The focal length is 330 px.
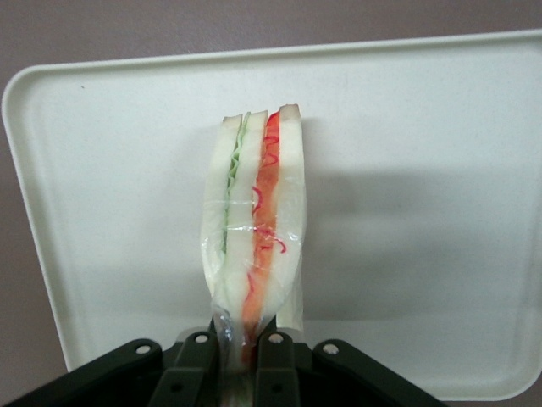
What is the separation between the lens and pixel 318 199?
23.4 centimetres

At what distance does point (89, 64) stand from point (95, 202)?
9.6 cm

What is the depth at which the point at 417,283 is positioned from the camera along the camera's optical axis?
24.6 centimetres

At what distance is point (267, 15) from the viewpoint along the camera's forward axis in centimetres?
20.8

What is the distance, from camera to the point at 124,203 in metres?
0.245

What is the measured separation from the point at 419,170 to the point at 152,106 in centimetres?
18.9

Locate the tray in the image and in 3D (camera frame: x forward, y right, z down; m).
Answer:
(440, 170), at (0.224, 0.115, -0.026)

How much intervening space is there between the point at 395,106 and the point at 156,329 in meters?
0.251

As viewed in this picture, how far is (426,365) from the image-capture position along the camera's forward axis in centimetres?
26.3

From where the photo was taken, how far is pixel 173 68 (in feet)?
0.717

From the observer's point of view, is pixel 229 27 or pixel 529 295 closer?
pixel 229 27

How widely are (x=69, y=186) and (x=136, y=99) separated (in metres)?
0.085

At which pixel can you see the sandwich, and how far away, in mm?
(254, 230), 151 mm

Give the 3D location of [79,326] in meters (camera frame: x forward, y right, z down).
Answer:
(0.274, -0.163, 0.099)

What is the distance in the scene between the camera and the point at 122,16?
0.700 ft

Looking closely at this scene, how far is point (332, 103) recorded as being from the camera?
0.218 m

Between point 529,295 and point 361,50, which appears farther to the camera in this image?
point 529,295

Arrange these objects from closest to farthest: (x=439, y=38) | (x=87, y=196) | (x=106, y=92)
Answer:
(x=439, y=38) < (x=106, y=92) < (x=87, y=196)

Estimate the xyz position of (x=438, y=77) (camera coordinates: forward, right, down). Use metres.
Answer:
(0.210, 0.106, -0.084)
